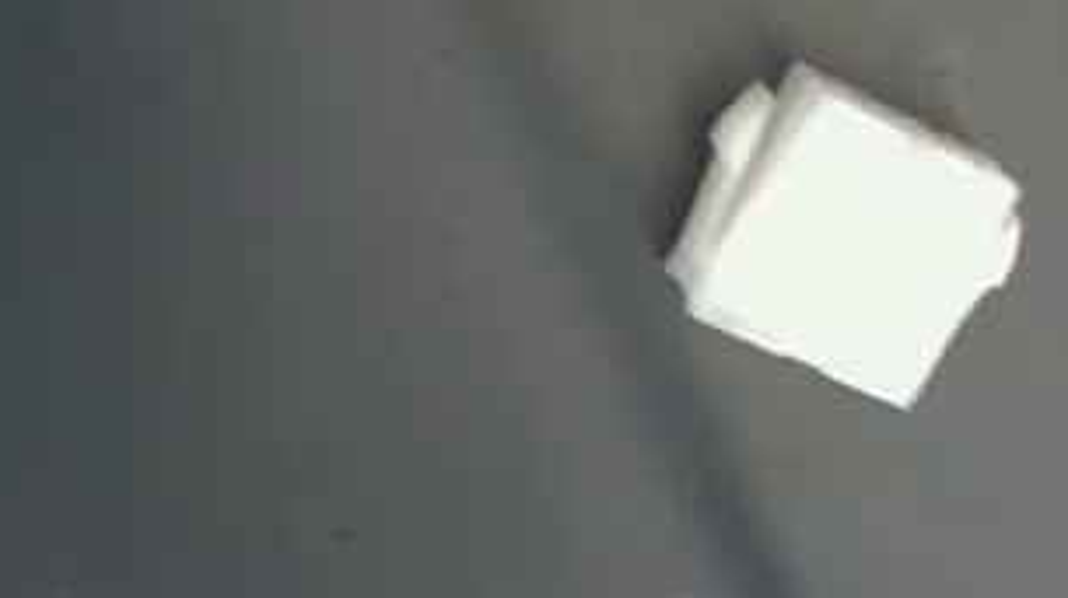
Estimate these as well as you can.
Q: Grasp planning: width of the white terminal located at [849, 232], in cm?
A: around 2.9 centimetres
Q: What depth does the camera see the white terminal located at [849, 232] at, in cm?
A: around 19.4 centimetres
